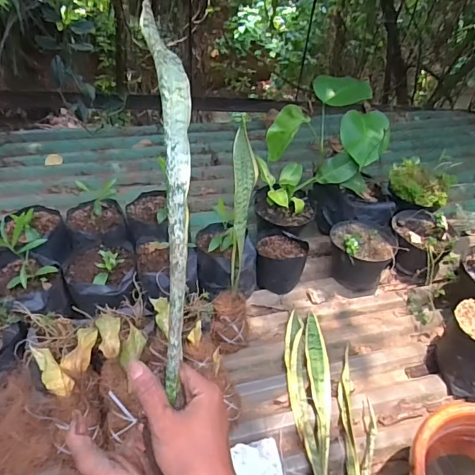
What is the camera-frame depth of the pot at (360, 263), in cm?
114.5
